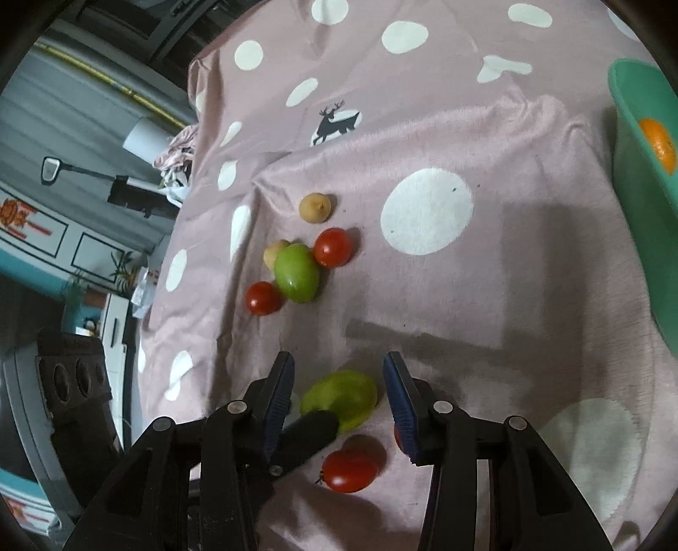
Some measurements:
If the robot kept only the left half of the image, would the part of the pink spotted cloth seen at <460, 134> still be visible? -> no
In a list sorted by increasing x-coordinate, would an object exactly at the image centre come after or before the pink spotted cloth seen at <460, 134>? -> before
